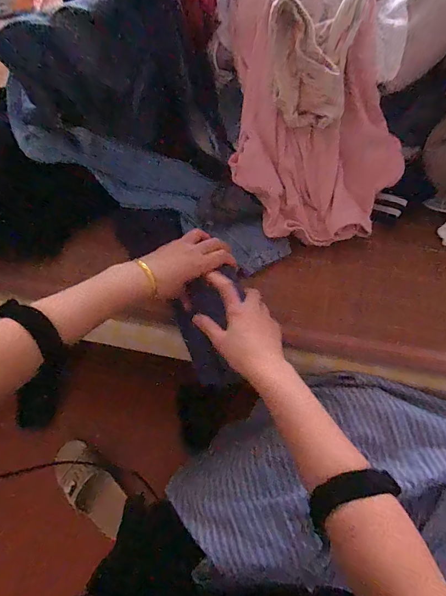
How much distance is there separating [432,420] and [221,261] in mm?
336

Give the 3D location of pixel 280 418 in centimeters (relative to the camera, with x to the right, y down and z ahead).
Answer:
(5.7, 11.9, 33.9)

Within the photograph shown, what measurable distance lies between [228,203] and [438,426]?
424 millimetres

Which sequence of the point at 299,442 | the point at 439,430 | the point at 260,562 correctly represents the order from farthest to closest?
1. the point at 439,430
2. the point at 260,562
3. the point at 299,442

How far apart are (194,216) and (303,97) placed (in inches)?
9.23

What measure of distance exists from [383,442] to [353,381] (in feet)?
0.268

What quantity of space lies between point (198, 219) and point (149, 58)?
25.4 centimetres

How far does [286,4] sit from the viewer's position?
1.485ft

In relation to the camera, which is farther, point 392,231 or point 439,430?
point 392,231

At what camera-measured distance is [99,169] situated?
0.585 meters

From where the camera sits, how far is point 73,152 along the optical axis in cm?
57.8

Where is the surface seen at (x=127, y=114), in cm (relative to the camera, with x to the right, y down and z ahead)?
(-15.8, -30.3, 56.8)

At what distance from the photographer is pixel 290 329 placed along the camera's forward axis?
0.498m

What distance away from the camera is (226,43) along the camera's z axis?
22.13 inches

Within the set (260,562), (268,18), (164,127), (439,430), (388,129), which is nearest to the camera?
(260,562)

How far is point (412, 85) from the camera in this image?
50.9cm

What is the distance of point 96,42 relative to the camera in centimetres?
51.8

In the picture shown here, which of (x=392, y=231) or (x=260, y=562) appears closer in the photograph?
(x=260, y=562)

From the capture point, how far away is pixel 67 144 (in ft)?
1.884

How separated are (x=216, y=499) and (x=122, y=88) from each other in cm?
61.4

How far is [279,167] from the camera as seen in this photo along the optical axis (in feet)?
1.733

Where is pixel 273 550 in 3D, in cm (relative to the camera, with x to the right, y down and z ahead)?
(5.3, 26.8, 36.4)

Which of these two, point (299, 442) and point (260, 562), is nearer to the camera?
point (299, 442)
